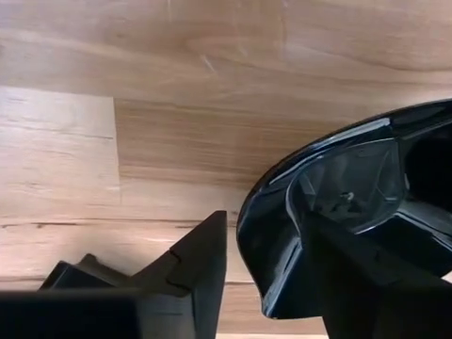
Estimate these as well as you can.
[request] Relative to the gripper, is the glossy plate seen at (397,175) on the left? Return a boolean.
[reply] false
